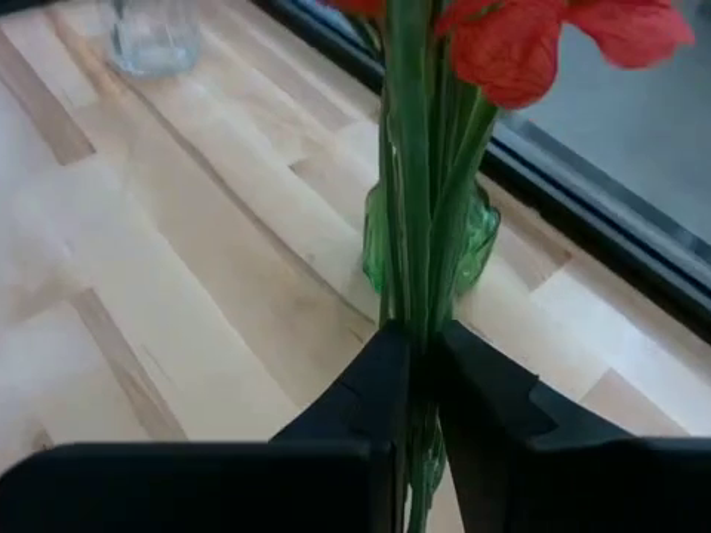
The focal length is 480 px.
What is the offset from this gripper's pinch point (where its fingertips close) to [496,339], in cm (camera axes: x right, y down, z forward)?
(5.6, 2.0, 13.4)

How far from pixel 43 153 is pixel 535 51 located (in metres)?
0.327

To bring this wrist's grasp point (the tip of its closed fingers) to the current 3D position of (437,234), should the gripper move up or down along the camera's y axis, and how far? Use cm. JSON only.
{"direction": "up", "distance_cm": 2.4}

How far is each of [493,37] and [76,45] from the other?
1.354ft

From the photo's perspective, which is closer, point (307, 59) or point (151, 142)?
point (151, 142)

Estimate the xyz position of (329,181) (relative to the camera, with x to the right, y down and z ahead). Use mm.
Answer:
(-16, -54, 307)

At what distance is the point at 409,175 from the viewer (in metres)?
0.099

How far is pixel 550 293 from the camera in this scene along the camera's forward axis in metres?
0.260

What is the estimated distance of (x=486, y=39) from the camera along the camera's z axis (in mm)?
89

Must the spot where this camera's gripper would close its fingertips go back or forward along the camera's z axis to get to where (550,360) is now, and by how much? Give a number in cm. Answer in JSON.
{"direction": "forward", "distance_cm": 12.7}

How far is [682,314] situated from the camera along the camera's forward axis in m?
0.249

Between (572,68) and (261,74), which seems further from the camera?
(572,68)

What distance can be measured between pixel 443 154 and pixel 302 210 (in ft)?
0.651

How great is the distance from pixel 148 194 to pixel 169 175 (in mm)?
19

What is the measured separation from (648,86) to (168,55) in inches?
82.56

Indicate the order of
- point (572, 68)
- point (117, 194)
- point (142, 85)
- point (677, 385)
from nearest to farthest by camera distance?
point (677, 385) < point (117, 194) < point (142, 85) < point (572, 68)

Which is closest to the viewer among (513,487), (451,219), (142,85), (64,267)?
(513,487)

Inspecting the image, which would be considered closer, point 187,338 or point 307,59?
point 187,338

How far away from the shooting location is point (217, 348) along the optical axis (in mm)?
238

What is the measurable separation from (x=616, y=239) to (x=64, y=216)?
0.318 meters

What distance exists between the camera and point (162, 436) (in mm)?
214

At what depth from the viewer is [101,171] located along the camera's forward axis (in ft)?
1.010

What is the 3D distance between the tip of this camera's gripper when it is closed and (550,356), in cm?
15.5

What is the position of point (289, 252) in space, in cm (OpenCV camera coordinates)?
(-3.7, -0.8, 27.4)

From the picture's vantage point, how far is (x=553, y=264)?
27.1cm

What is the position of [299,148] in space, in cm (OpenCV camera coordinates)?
(-3.7, -7.9, 32.5)

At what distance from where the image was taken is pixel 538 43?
8.7 centimetres
